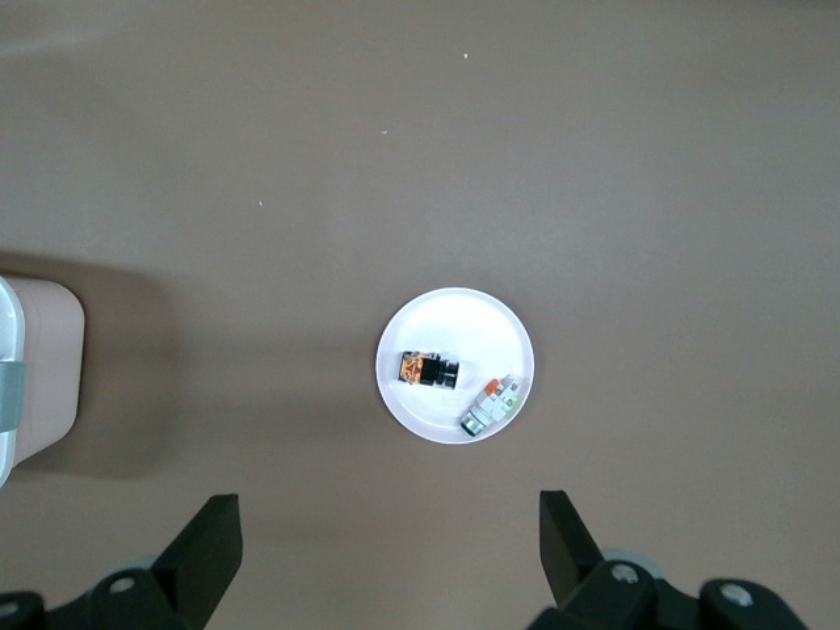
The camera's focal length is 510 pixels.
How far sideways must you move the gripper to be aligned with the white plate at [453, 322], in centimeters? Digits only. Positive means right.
+5.1
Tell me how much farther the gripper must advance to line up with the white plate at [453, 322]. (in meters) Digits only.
0.441
